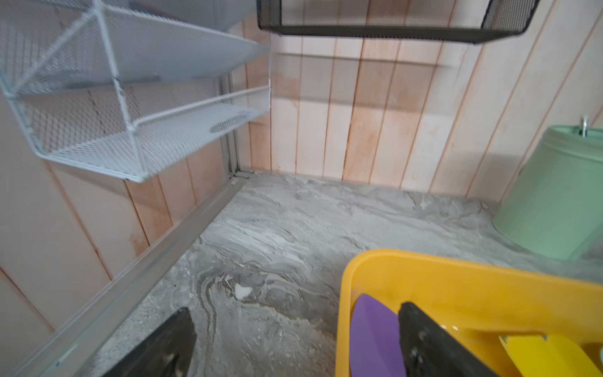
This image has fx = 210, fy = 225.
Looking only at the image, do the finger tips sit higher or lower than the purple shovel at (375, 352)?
Higher
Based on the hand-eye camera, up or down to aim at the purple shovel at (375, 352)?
Down
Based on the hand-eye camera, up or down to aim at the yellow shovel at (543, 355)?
Down
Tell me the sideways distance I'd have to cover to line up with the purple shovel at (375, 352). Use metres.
0.062 m to the right
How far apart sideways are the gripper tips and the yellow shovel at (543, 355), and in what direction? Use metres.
0.207 m to the right
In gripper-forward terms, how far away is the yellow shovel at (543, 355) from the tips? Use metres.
Around 0.037 m
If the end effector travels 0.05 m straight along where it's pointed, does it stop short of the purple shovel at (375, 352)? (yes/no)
No
